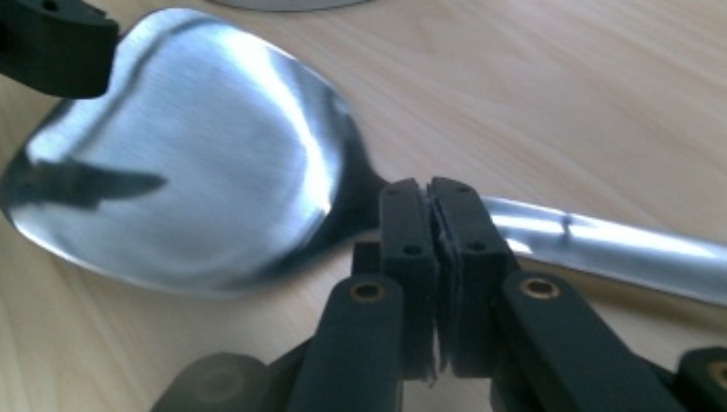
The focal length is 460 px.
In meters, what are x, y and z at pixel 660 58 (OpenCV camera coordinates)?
(0.110, -0.055, 0.162)

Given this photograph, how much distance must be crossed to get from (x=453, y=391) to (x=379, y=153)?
8.2 cm

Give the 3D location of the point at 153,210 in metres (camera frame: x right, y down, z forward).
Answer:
(-0.072, 0.001, 0.161)

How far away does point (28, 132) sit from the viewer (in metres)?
0.203

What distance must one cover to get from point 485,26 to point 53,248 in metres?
0.180

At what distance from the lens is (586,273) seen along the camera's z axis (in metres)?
0.110

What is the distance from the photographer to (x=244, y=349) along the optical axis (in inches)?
5.34

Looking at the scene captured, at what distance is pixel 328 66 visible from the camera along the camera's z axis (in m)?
0.191

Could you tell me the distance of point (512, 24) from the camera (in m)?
0.185

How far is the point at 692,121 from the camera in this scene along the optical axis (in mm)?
147

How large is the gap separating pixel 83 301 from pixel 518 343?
147 millimetres

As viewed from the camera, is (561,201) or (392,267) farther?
(561,201)

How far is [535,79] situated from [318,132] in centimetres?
8.3

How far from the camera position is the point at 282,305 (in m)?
0.140

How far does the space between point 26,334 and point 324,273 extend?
0.322 ft

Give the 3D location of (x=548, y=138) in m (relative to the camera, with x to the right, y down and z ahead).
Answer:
(0.063, -0.023, 0.153)

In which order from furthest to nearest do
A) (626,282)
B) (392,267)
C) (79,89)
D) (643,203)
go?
(643,203) → (626,282) → (79,89) → (392,267)

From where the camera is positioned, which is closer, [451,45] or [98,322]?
[98,322]

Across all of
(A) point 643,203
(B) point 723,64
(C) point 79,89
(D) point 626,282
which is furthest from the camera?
(B) point 723,64

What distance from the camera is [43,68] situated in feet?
0.312

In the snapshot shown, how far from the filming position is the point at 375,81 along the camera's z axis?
182 millimetres

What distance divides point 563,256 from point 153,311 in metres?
0.121

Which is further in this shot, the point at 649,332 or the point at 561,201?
the point at 561,201
